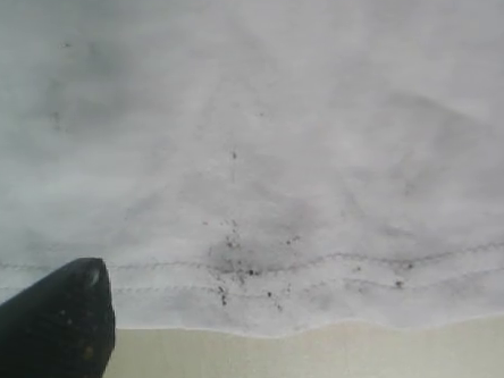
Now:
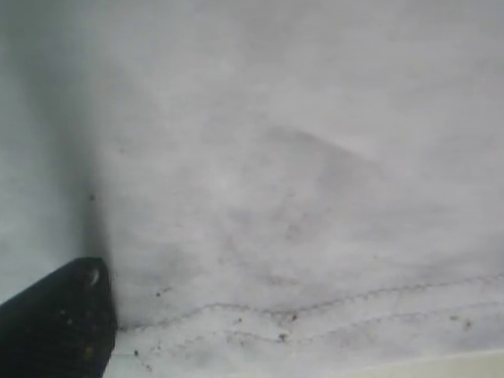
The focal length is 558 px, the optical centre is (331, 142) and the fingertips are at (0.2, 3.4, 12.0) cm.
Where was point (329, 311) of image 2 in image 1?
[442, 262]
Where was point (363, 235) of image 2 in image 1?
[473, 193]
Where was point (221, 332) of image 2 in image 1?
[341, 279]
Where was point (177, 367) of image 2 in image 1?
[304, 308]
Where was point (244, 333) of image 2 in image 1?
[362, 280]
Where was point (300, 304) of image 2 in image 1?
[415, 255]
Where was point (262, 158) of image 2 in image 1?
[383, 121]
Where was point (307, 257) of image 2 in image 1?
[422, 212]
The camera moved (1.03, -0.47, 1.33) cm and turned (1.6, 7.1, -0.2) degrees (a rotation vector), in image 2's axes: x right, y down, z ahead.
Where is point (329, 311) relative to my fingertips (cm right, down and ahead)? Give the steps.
Match in image 1: (442, 262)
Lens distortion: small
Corrected for the turn = (442, 262) rotated by (-1.6, -7.1, 0.2) degrees = (372, 277)
Shift in x = 372 - 329 = 43 px
Pixels from centre = 372 - 331 = 41 px
Depth = (focal length * move right - pixels from centre * move ahead) / shift = (558 * 1.03 - 41 * 1.33) / 43 = (574.74 - 54.53) / 43 = 520.21 / 43 = 12.1 cm
Right of the camera = (x - centre x) * depth / focal length = (329 - 331) * 12.1 / 558 = 0.0 cm
Down from the camera = (y - centre y) * depth / focal length = (311 - 142) * 12.1 / 558 = 3.7 cm
From the fingertips = (right, down, depth) - fingertips = (0.0, 3.7, 12.1) - (0.2, 3.4, 12.0) = (-0.2, 0.3, 0.1) cm
Would the fingertips close on that exact spot? yes
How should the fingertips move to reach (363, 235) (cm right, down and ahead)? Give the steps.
Match in image 1: (473, 193)
Lens distortion: small
Corrected for the turn = (473, 193) rotated by (-1.6, -7.1, 0.2) degrees = (401, 208)
Shift in x = 401 - 363 = 38 px
Pixels from centre = 401 - 331 = 70 px
Depth = (focal length * move right - pixels from centre * move ahead) / shift = (558 * 1.03 - 70 * 1.33) / 38 = (574.74 - 93.1) / 38 = 481.64 / 38 = 12.7 cm
Right of the camera = (x - centre x) * depth / focal length = (363 - 331) * 12.7 / 558 = 0.7 cm
Down from the camera = (y - centre y) * depth / focal length = (235 - 142) * 12.7 / 558 = 2.1 cm
From the fingertips = (right, down, depth) - fingertips = (0.7, 2.1, 12.7) - (0.2, 3.4, 12.0) = (0.5, -1.3, 0.7) cm
Would the fingertips close on that exact spot? maybe
